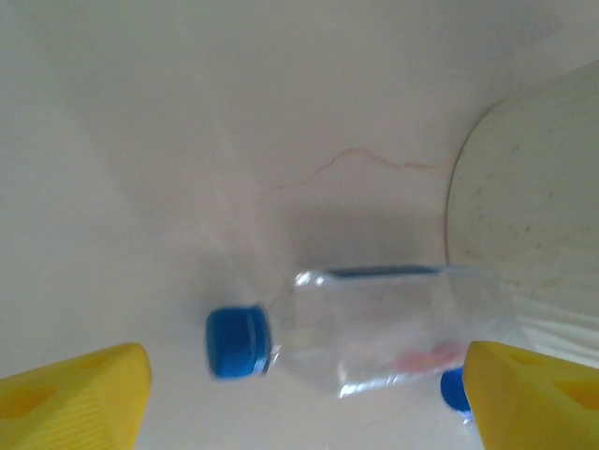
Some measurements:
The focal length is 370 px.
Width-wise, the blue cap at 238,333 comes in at 0.027 m.
